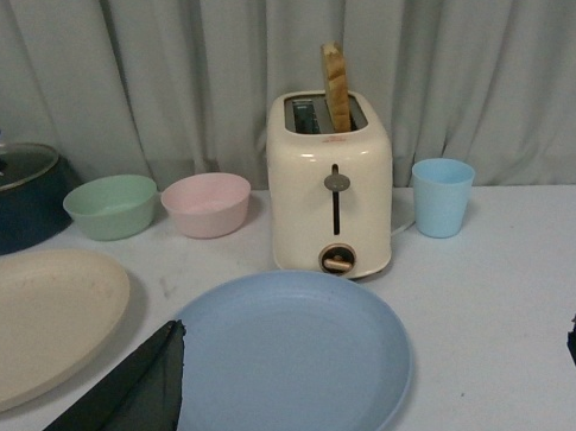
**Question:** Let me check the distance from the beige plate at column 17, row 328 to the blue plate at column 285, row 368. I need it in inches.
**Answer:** 11.2

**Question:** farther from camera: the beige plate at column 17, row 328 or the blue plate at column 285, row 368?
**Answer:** beige plate

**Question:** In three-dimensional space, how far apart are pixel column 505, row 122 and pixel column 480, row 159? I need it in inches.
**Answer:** 2.5

